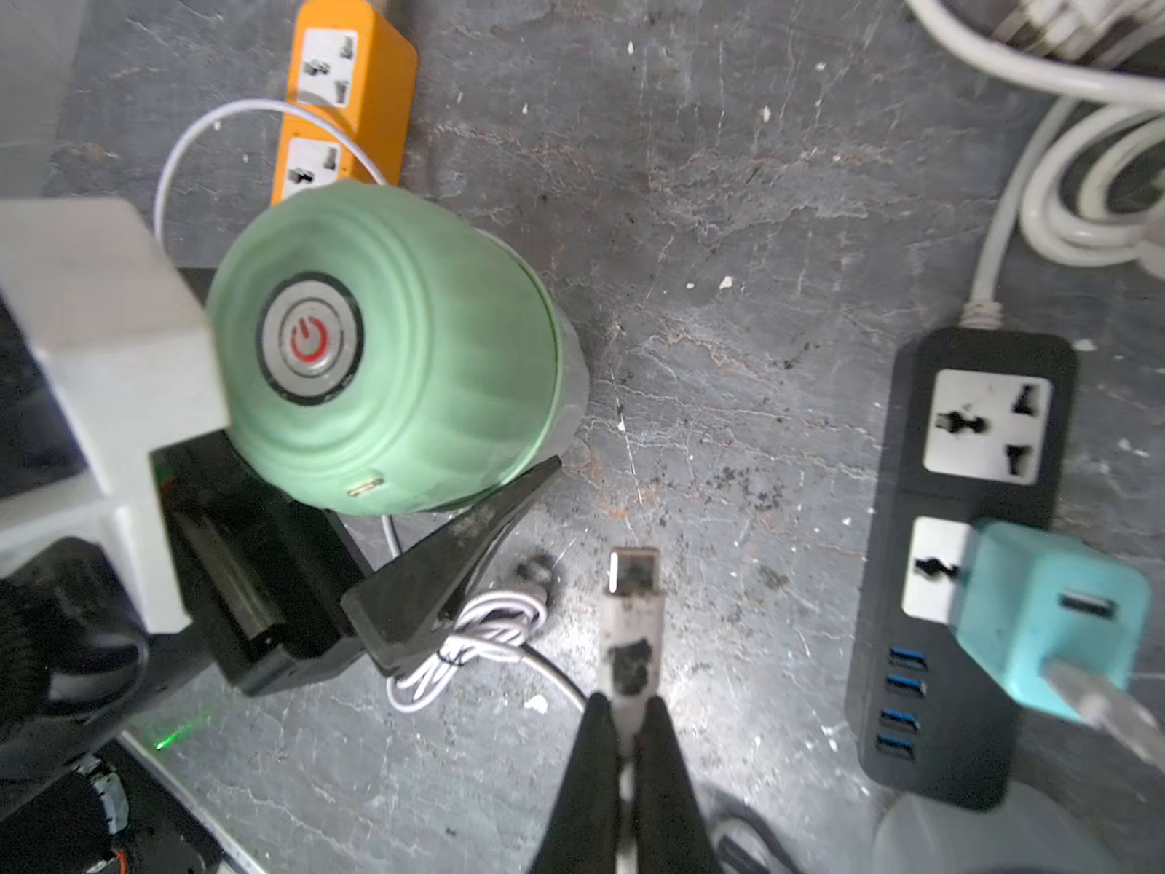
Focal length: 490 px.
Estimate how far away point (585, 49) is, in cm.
23.4
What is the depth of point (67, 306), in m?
0.076
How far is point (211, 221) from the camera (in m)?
0.304
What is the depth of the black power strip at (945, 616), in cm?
16.4
